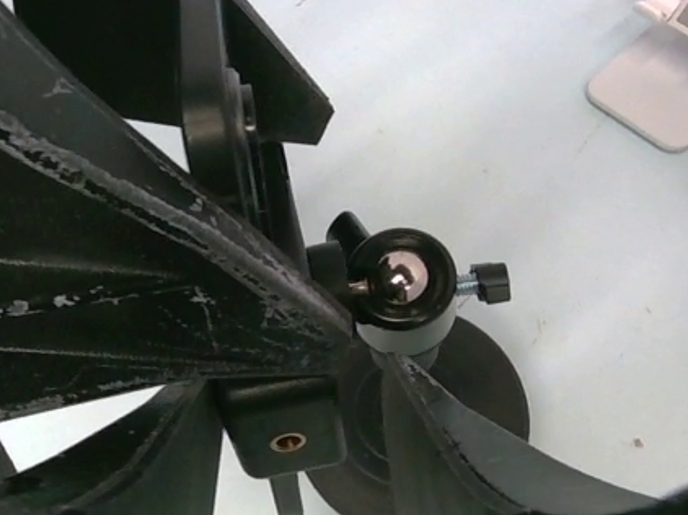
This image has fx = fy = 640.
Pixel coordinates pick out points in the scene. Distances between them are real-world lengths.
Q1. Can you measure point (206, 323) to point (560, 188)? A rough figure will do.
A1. 29 cm.

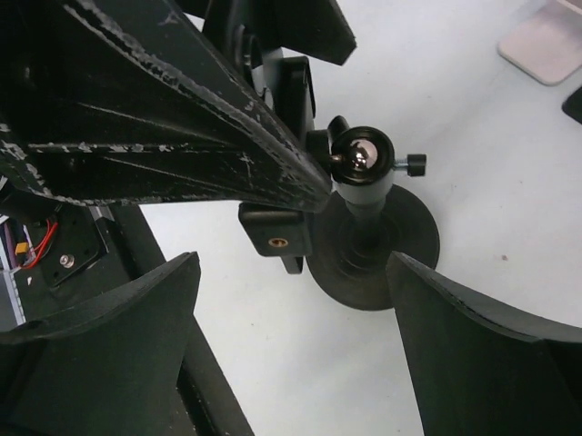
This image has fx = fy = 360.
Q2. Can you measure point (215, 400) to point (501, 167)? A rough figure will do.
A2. 32 cm.

